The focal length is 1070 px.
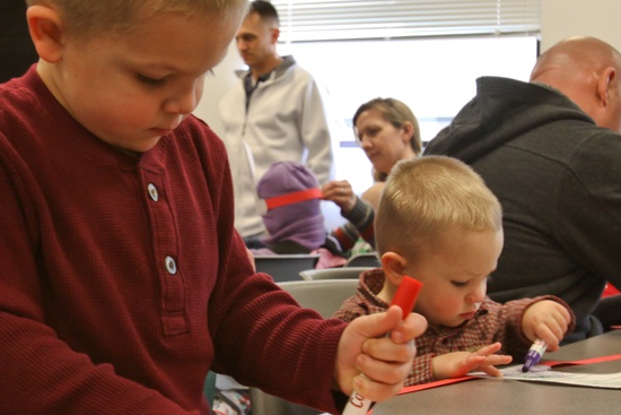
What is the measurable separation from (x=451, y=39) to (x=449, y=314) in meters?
4.85

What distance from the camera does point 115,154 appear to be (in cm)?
103

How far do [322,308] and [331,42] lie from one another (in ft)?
15.9

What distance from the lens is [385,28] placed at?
6.55 meters

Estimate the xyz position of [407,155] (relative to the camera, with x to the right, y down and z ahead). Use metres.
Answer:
(0.43, -0.23, 4.81)

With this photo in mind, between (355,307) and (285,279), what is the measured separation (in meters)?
1.61

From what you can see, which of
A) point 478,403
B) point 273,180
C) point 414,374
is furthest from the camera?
point 273,180

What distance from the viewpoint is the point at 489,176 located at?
2.21 meters

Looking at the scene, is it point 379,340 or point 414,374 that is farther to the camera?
point 414,374

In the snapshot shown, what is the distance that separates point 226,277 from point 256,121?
465 cm

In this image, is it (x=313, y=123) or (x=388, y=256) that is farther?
(x=313, y=123)

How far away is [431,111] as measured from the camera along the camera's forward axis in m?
6.43

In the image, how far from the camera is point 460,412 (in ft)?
3.76

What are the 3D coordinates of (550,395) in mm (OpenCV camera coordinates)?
(283, 222, 1296)

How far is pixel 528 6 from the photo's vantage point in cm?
628

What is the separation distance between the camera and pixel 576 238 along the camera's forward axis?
7.01ft

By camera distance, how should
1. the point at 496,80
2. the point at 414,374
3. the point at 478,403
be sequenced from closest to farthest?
the point at 478,403 → the point at 414,374 → the point at 496,80

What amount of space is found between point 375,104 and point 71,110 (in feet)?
12.8

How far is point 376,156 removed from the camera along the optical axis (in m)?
4.81

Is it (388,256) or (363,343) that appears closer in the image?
(363,343)

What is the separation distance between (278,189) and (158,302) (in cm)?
376

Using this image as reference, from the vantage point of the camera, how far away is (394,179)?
1.78 metres

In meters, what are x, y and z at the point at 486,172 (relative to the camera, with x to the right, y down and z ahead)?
(0.36, -0.07, 2.22)
